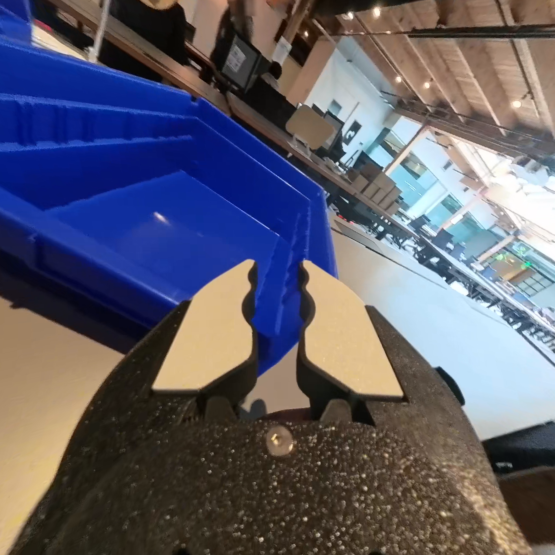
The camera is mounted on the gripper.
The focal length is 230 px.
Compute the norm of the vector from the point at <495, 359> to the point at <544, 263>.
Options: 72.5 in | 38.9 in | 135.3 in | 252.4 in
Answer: 252.4 in
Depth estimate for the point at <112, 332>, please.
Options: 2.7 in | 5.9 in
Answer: 5.9 in
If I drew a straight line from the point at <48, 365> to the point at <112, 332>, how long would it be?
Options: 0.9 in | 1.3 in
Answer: 1.3 in
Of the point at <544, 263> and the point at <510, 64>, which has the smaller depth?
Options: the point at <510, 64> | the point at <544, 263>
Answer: the point at <510, 64>
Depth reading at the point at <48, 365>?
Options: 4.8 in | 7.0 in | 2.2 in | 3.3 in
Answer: 4.8 in
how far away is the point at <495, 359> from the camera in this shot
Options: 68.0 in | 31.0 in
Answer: 31.0 in
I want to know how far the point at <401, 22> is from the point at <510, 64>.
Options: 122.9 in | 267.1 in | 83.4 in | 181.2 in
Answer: 83.4 in
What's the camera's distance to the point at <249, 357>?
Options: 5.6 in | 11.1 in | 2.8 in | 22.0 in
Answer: 2.8 in
